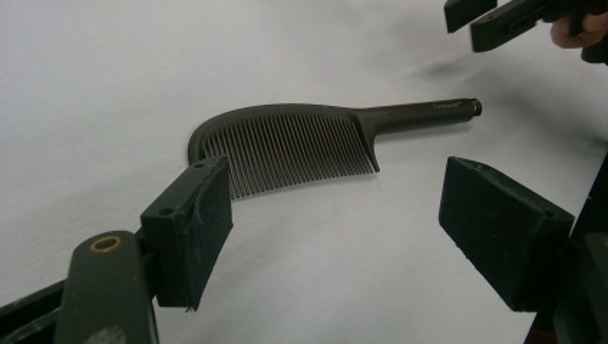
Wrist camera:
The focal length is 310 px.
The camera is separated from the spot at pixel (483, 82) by 299 mm.
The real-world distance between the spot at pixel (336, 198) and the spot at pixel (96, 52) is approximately 155 mm.
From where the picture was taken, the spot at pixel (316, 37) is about 244 mm away.
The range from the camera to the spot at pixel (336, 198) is 177 mm.
